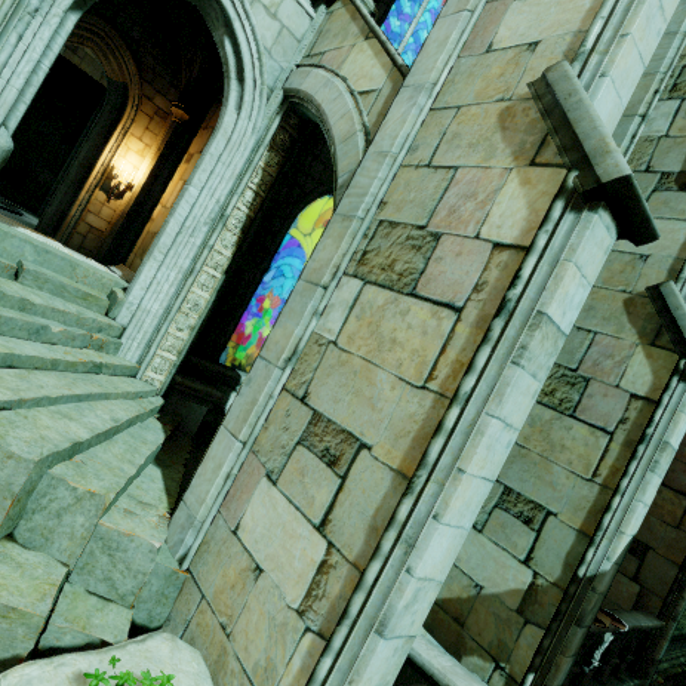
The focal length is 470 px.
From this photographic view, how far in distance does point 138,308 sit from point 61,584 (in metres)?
4.17

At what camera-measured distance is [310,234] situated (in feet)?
42.8

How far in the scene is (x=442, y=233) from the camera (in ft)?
14.0

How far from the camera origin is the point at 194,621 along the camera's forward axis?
454cm

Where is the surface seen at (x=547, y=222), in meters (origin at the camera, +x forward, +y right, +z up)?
(3.56, 1.48, 0.90)

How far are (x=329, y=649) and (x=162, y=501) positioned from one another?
283 centimetres

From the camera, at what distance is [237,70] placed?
7277 mm

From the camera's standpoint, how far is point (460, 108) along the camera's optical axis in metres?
4.68

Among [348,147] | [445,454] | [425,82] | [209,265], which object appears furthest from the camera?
[209,265]

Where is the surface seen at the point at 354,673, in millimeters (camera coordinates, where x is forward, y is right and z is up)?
(3530, 60, -2302)

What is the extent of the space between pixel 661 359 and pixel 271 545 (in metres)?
5.68

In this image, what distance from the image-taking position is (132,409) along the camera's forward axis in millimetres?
6370

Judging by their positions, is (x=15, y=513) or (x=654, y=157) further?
(x=654, y=157)

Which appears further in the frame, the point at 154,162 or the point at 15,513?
the point at 154,162

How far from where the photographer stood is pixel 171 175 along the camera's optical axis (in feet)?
38.4

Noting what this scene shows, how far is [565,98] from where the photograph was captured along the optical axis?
377 cm

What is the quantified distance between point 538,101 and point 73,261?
22.3 feet

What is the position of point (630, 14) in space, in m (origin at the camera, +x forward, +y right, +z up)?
(3.93, 2.34, 2.72)

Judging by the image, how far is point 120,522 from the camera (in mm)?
4616

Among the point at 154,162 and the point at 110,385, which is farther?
the point at 154,162

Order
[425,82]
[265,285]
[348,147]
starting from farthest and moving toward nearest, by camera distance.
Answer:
[265,285] > [348,147] > [425,82]

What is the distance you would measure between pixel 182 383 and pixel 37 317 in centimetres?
253

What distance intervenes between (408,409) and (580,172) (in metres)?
2.18
